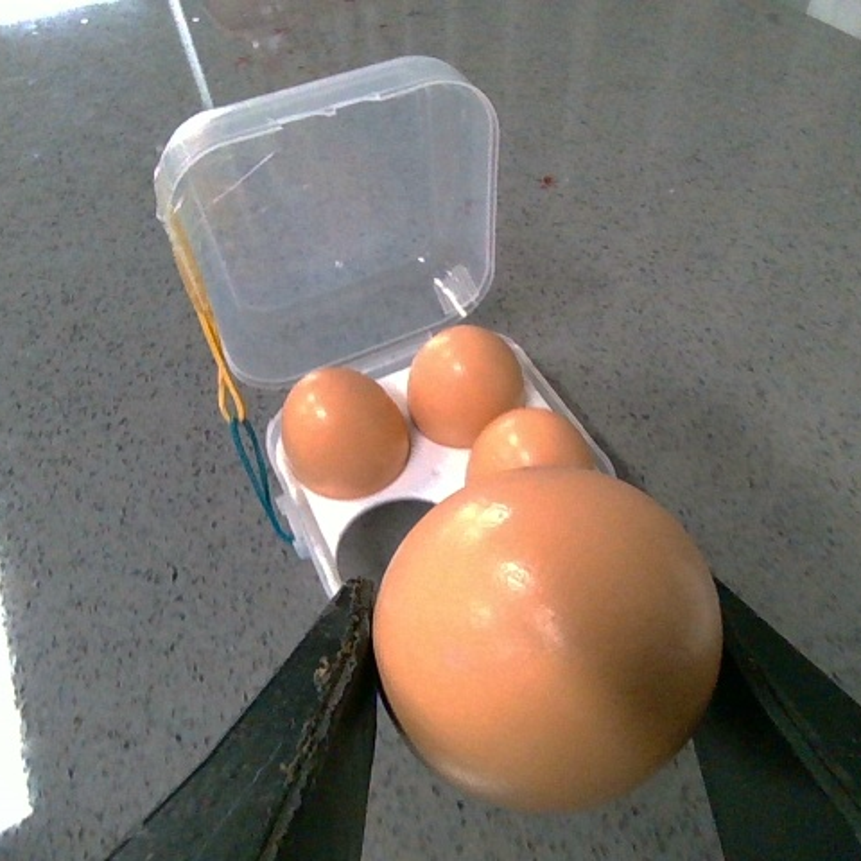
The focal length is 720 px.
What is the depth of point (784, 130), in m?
0.441
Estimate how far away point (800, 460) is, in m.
0.281
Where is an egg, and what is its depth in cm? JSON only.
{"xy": [547, 632], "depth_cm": 7.3}
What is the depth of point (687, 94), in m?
0.476
